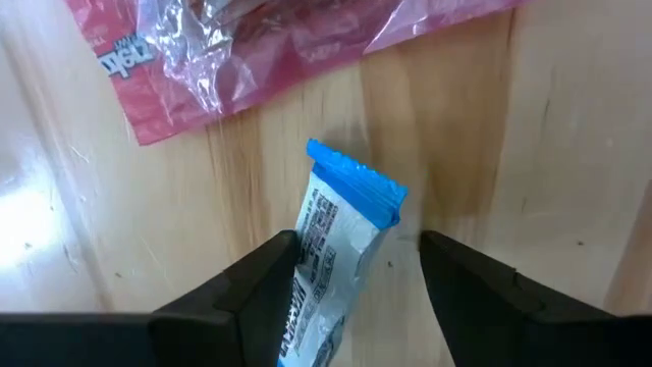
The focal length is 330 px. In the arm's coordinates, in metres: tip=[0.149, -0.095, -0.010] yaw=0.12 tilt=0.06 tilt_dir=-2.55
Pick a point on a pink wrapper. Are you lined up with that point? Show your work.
Pink wrapper: at (235, 51)
Where the gripper would land: (359, 244)
Error right in the picture ≈ -0.033 m
Error up in the picture ≈ 0.059 m
Picture right, in the arm's axes = (cos(yaw), sin(yaw)) = (cos(0.12), sin(0.12)) = (0.993, 0.120)
Picture up, in the arm's axes = (-sin(yaw), cos(yaw)) = (-0.120, 0.993)
Move = error right · picture right + error up · picture up = -0.033 · (0.993, 0.120) + 0.059 · (-0.120, 0.993) = (-0.040, 0.055) m
Target = tip + move = (0.149, -0.095) + (-0.040, 0.055) = (0.109, -0.040) m
Length of the move = √((-0.040)² + 0.055²) = 0.068 m
Lined up (within 0.02 m)? 0.068 ≥ 0.02, so no
